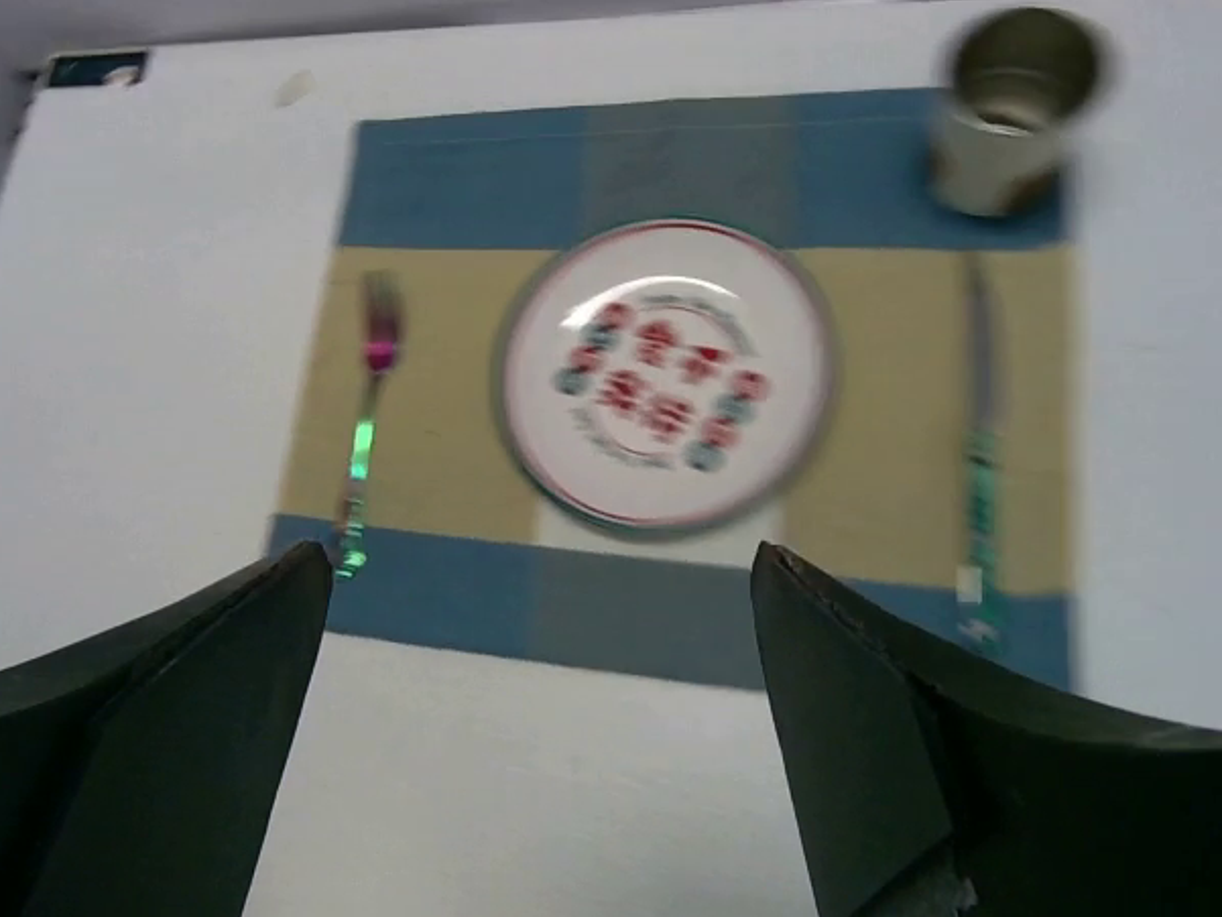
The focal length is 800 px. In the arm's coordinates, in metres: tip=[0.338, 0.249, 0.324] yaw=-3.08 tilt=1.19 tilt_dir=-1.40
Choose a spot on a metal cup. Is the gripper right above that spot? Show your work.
Metal cup: pixel (1025, 68)
Spot straight below the gripper: (710, 663)
Offset right in the picture: about 0.189 m
Offset up in the picture: about 0.309 m
Picture right, in the arm's axes = (cos(yaw), sin(yaw)) = (cos(-3.08), sin(-3.08)) = (-0.998, -0.062)
Picture up, in the arm's axes = (-sin(yaw), cos(yaw)) = (0.062, -0.998)
Move = offset right * picture right + offset up * picture up = 0.189 * (-0.998, -0.062) + 0.309 * (0.062, -0.998) = (-0.169, -0.320) m
Target = tip + move = (0.338, 0.249) + (-0.169, -0.320) = (0.169, -0.071) m
Length of the move = sqrt((-0.169)^2 + (-0.320)^2) = 0.362 m
Lined up (within 0.02 m)? 0.362 >= 0.02, so no
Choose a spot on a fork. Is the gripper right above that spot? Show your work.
Fork: pixel (383, 310)
Spot straight below the gripper: (710, 663)
Offset right in the picture: about -0.210 m
Offset up in the picture: about 0.236 m
Picture right, in the arm's axes = (cos(yaw), sin(yaw)) = (cos(-3.08), sin(-3.08)) = (-0.998, -0.062)
Picture up, in the arm's axes = (-sin(yaw), cos(yaw)) = (0.062, -0.998)
Move = offset right * picture right + offset up * picture up = -0.210 * (-0.998, -0.062) + 0.236 * (0.062, -0.998) = (0.224, -0.223) m
Target = tip + move = (0.338, 0.249) + (0.224, -0.223) = (0.562, 0.026) m
Length of the move = sqrt(0.224^2 + (-0.223)^2) = 0.316 m
Lined up (within 0.02 m)? 0.316 >= 0.02, so no
